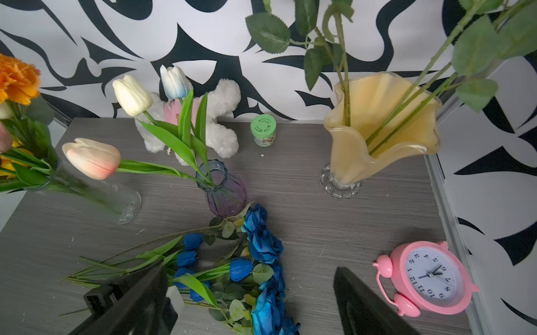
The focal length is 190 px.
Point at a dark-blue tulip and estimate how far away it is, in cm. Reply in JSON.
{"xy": [241, 267], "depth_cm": 32.0}
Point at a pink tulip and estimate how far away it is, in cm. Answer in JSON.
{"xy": [92, 156], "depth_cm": 19.4}
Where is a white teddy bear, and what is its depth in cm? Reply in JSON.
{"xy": [224, 98], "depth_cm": 46.4}
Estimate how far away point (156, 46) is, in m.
0.440
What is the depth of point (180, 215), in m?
0.473
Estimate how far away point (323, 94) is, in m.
0.478
